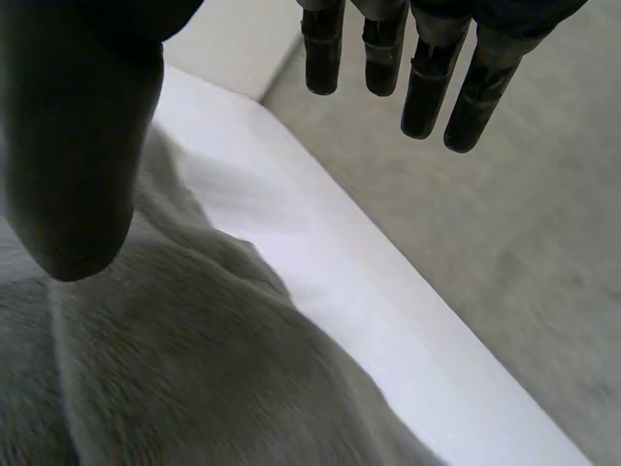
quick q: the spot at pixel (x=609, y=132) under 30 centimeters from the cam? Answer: nope
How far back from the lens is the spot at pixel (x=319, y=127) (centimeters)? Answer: Roughly 76.8 centimeters.
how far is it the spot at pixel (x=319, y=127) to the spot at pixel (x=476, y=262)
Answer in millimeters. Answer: ~394 millimeters
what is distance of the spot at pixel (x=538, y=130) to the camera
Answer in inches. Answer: Approximately 21.0 inches.
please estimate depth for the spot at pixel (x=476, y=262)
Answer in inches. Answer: It's 22.7 inches away.
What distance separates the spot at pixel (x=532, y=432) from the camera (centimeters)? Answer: Somewhere near 44.2 centimeters.
